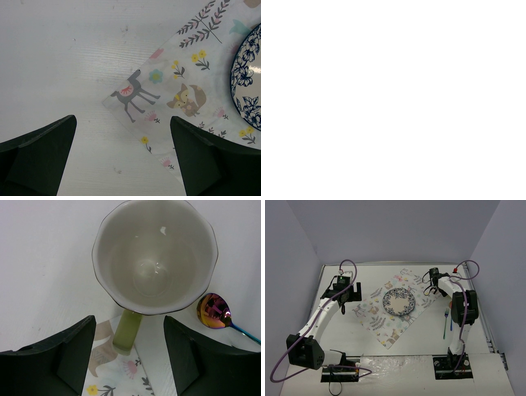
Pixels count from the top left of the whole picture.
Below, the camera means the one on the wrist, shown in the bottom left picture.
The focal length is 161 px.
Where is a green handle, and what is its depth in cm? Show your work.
Position in the image: (126, 330)
Edges: (116, 329), (135, 336)
Apparent span = √((135 − 116)² + (336 − 329)²) = 20 px
Actual span ≈ 1.5 cm
Depth = focal length × actual span ÷ apparent span = 161 × 1.5 ÷ 20 = 12.1 cm
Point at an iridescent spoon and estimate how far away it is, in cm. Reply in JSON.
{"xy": [214, 311], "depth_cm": 17.9}
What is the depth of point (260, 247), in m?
0.202
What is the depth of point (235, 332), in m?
0.196
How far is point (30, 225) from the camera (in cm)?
24.8
